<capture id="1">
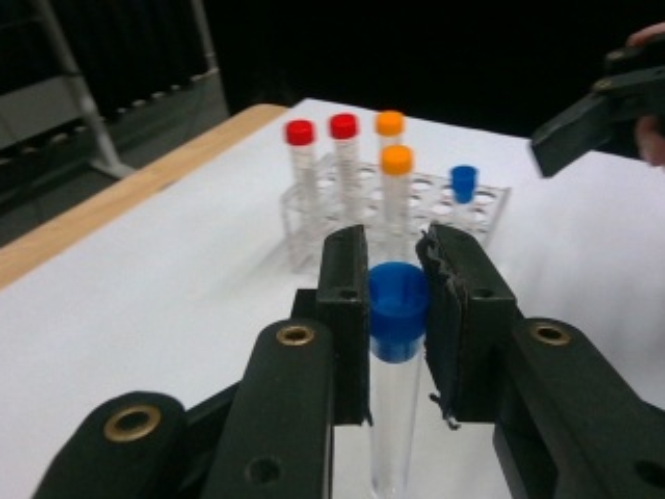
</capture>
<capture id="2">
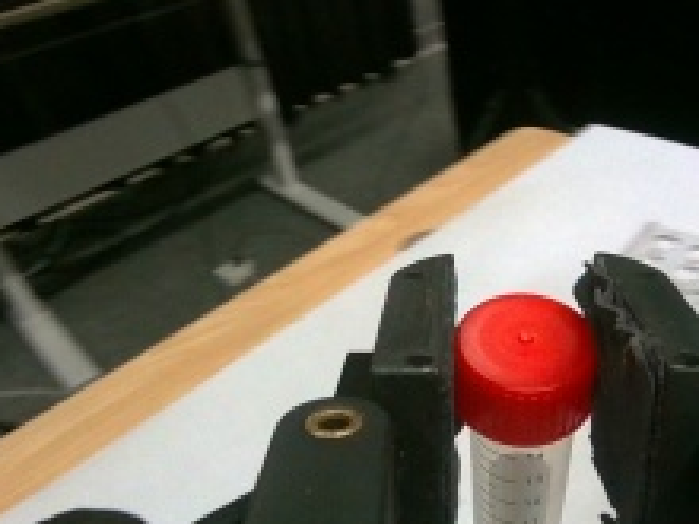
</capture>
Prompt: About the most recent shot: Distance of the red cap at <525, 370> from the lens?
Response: I'd estimate 87 millimetres.

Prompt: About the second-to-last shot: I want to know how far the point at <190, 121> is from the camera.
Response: It's about 2171 millimetres away.

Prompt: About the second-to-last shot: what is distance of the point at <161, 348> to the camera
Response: The point at <161, 348> sits about 334 millimetres away.

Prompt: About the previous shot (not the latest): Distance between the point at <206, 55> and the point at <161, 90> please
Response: Best guess: 371 millimetres.

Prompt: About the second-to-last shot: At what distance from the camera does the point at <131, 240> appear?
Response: About 441 millimetres from the camera.

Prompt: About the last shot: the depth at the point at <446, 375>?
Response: That's 76 millimetres.

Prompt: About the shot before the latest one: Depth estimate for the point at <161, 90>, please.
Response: Depth: 2402 millimetres.

